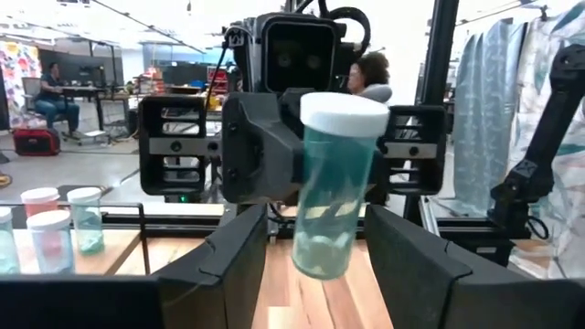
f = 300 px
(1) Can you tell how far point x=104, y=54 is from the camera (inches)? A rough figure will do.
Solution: 177 in
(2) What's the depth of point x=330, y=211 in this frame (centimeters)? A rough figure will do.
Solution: 10 cm
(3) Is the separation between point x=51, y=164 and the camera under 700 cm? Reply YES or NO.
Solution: YES
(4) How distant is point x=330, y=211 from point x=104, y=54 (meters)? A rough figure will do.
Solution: 5.56 m
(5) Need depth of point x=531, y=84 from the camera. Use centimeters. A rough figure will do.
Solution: 220 cm
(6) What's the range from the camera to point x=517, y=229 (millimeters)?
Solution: 678 mm
